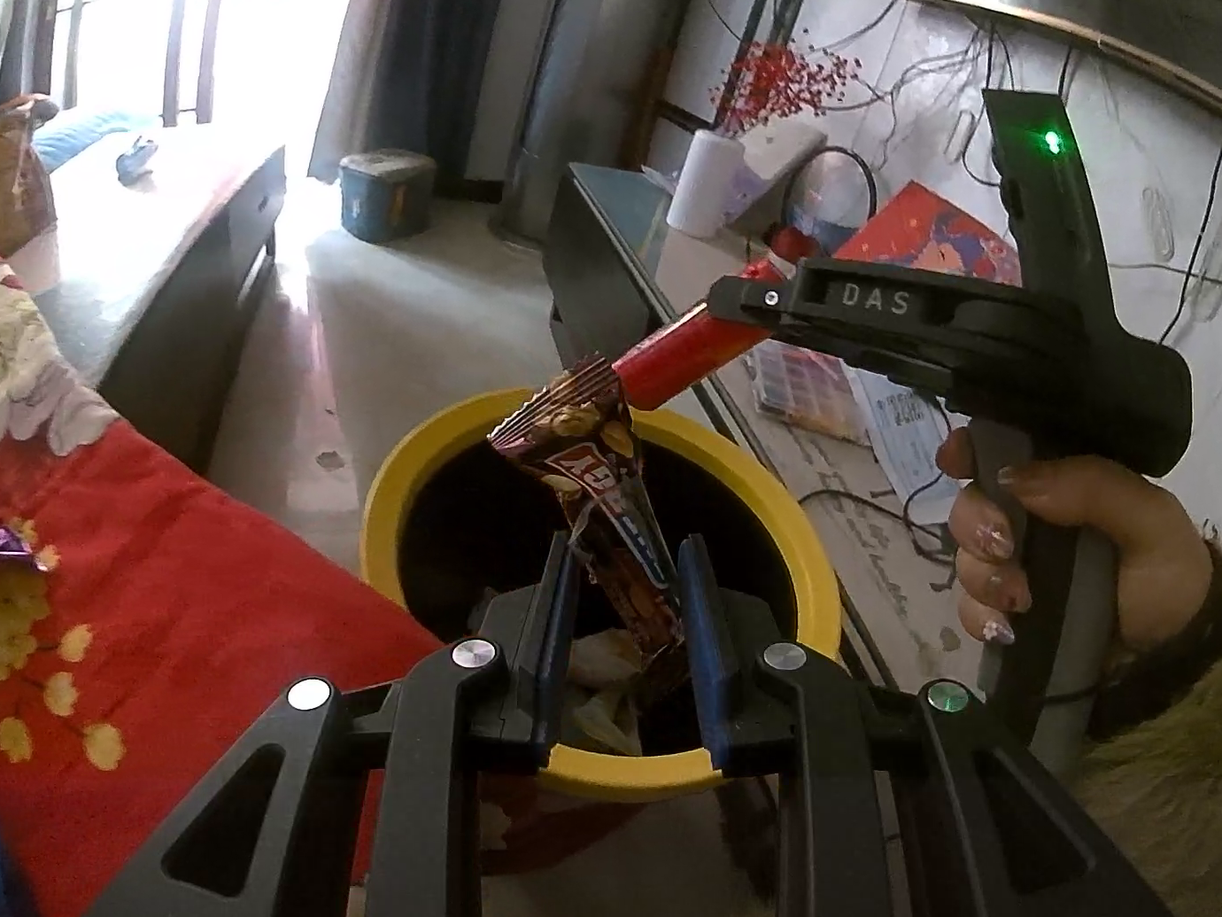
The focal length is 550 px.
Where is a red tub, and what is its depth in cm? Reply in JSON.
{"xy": [687, 359], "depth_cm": 24.3}
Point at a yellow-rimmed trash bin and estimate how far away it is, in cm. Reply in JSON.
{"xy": [421, 456], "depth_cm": 29.5}
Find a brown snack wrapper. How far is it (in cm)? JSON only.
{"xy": [607, 509], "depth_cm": 11.4}
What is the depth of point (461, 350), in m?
1.261
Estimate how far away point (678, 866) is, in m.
0.516
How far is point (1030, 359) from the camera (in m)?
0.106
